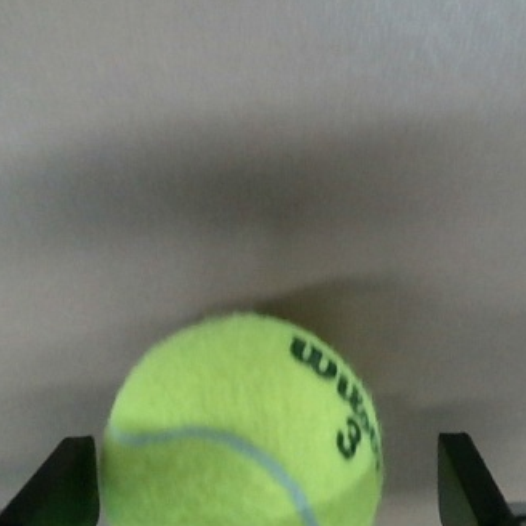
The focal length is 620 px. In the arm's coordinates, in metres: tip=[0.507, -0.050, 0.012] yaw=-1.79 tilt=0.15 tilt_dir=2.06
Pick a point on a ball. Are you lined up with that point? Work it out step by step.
Ball: pixel (244, 459)
Going straight down, the gripper lands at: (267, 449)
Error right in the image ≈ 0.002 m
Error up in the image ≈ 0.022 m
Image right, in the arm's axes = (cos(yaw), sin(yaw)) = (cos(-1.79), sin(-1.79)) = (-0.217, -0.976)
Image up, in the arm's axes = (-sin(yaw), cos(yaw)) = (0.976, -0.217)
Move = error right × image right + error up × image up = 0.002 × (-0.217, -0.976) + 0.022 × (0.976, -0.217) = (0.021, -0.007) m
Target = tip + move = (0.507, -0.050) + (0.021, -0.007) = (0.528, -0.057) m
Length of the move = √(0.021² + (-0.007)²) = 0.022 m
Lined up (within 0.02 m)? 0.022 ≥ 0.02, so no
